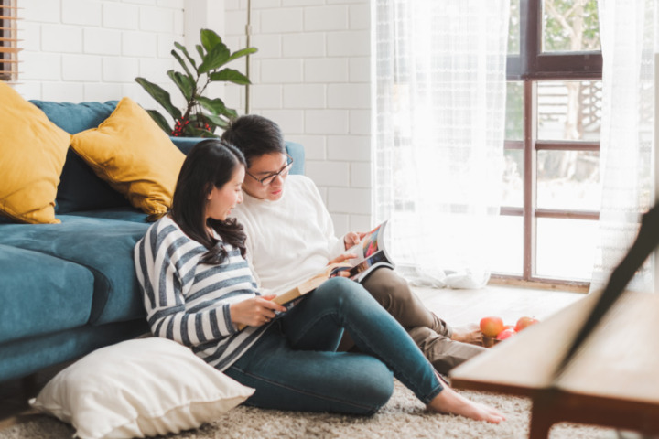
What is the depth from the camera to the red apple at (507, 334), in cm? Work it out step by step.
Edge pixels: (496, 339), (514, 328)
Actual span parallel to the image plane ~ 7.1 cm
Apparent span = sqrt((514 - 496)**2 + (339 - 328)**2) = 21 px
Focal length ~ 790 px
Distance from the camera = focal length * actual span / apparent span = 790 * 7.1 / 21 = 267.1 cm
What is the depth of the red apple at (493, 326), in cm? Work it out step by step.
Edge pixels: (479, 326), (504, 326)
Actual span parallel to the image plane ~ 8.7 cm
Apparent span = 504 - 479 = 25 px
Distance from the camera = focal length * actual span / apparent span = 790 * 8.7 / 25 = 274.9 cm
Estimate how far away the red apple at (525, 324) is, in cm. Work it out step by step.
Edge pixels: (515, 330), (537, 319)
Actual span parallel to the image plane ~ 8.5 cm
Apparent span = sqrt((537 - 515)**2 + (330 - 319)**2) = 25 px
Distance from the camera = focal length * actual span / apparent span = 790 * 8.5 / 25 = 268.6 cm
